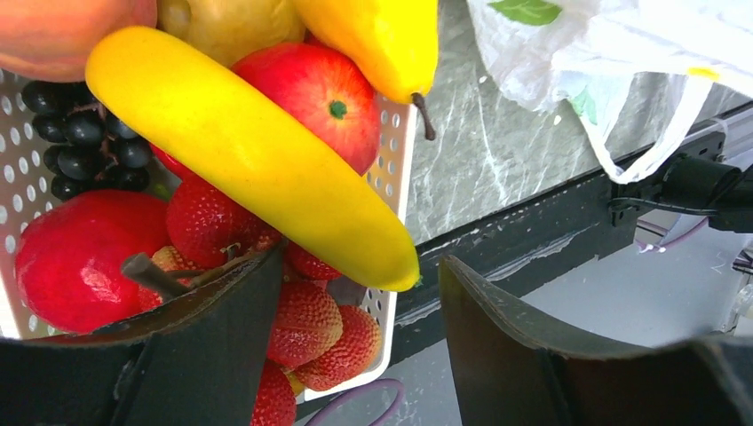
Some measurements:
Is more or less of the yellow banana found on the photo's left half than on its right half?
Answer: more
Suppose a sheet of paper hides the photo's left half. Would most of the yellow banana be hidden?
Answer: yes
